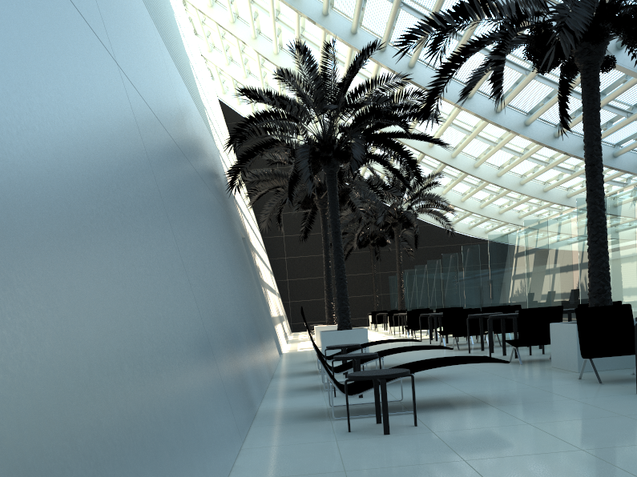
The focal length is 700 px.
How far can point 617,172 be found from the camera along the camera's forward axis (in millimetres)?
23583

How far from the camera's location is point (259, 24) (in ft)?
91.0

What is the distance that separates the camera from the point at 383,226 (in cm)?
2903

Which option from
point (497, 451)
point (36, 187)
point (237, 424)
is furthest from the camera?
point (237, 424)

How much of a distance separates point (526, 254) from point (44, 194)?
13.3m

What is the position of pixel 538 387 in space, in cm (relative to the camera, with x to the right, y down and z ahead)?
(257, 171, 792)

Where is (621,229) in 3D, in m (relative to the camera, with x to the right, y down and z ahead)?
(4.96, -0.14, 11.63)

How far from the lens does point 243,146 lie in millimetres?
40661

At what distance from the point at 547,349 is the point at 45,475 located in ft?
41.8

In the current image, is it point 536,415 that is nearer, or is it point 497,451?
point 497,451

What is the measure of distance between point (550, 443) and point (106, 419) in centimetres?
347

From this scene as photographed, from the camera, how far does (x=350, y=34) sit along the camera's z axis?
2202 cm

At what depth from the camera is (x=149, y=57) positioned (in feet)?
29.9

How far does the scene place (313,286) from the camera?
3997 cm

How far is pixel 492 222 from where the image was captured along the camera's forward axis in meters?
37.1

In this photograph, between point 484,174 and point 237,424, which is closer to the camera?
point 237,424

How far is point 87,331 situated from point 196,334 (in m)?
2.68

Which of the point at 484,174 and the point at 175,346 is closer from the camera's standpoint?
the point at 175,346

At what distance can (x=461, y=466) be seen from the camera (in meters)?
4.36

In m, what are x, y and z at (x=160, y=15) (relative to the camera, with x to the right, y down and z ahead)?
(-2.86, -3.94, 13.96)

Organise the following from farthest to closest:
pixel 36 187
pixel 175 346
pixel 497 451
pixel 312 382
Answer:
pixel 312 382 > pixel 497 451 > pixel 175 346 > pixel 36 187

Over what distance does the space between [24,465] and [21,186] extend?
1.17 metres

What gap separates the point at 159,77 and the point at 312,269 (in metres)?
30.9
